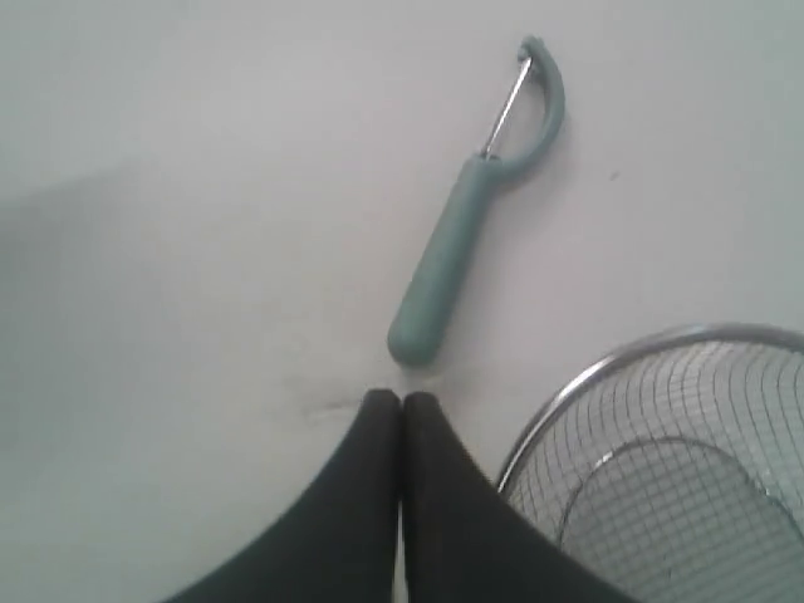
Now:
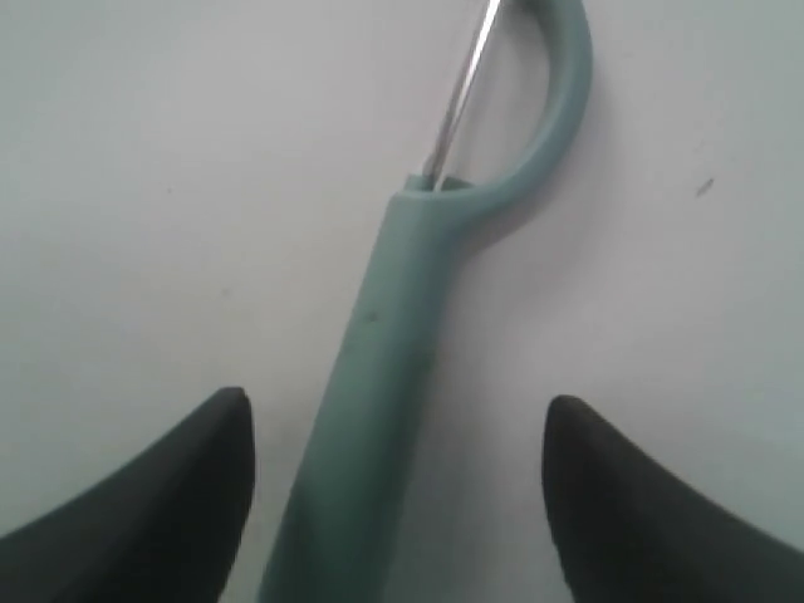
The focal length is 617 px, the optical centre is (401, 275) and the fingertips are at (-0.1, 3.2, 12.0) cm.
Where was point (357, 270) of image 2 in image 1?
[441, 193]
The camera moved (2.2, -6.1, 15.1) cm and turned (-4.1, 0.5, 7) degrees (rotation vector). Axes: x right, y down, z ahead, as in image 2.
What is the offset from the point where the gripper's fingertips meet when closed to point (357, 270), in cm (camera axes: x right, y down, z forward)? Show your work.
Match in image 1: (441, 193)
Lens distortion: small
Without the rotation = (441, 193) rotated by (4.1, -0.5, -7) degrees = (423, 144)
Shift in y = 144 - 270 = -126 px
Pixels from centre = 144 - 275 = -131 px
Depth = (focal length · move down - pixels from centre · move ahead) / shift = (617 · (-6.1) - (-131) · 15.1) / (-126) = (-3763.7 - (-1978.1)) / (-126) = -1785.6 / (-126) = 14.2 cm
Right of the camera = (x - centre x) · depth / focal length = (357 - 401) · 14.2 / 617 = -1.0 cm
Down from the camera = (y - centre y) · depth / focal length = (270 - 275) · 14.2 / 617 = -0.1 cm
From the fingertips = (right, down, depth) - fingertips = (-1.0, -0.1, 14.2) - (-0.1, 3.2, 12.0) = (-0.9, -3.3, 2.2) cm
Would the fingertips close on that exact spot? no
